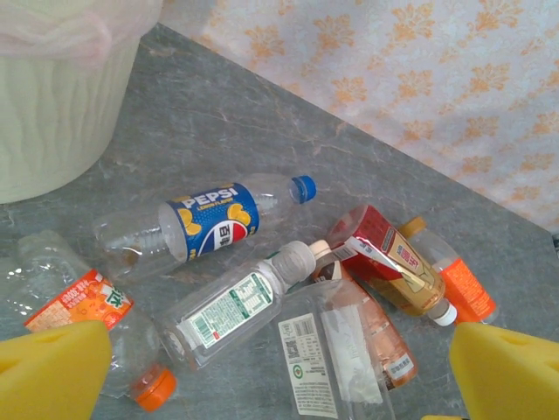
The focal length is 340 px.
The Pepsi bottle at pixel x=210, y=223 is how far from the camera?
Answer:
Roughly 30.1 centimetres.
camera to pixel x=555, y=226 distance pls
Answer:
Roughly 73.4 centimetres.
